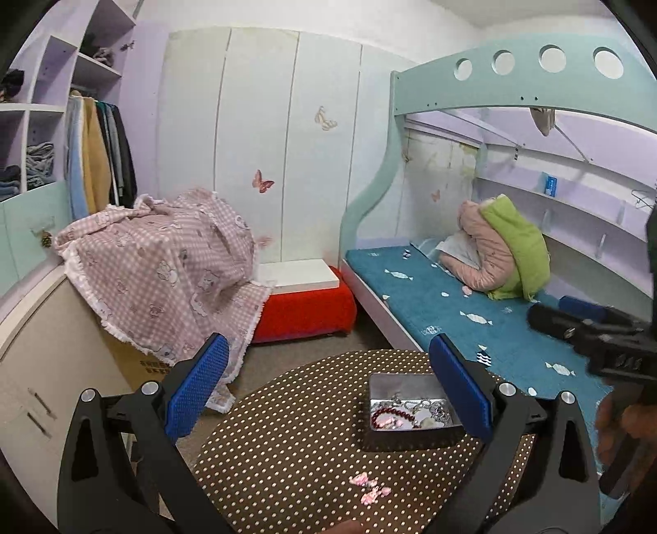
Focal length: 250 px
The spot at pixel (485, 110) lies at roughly 1.48 meters from the camera.
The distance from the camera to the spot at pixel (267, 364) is 1.24 meters.
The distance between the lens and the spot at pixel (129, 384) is 0.77 meters.
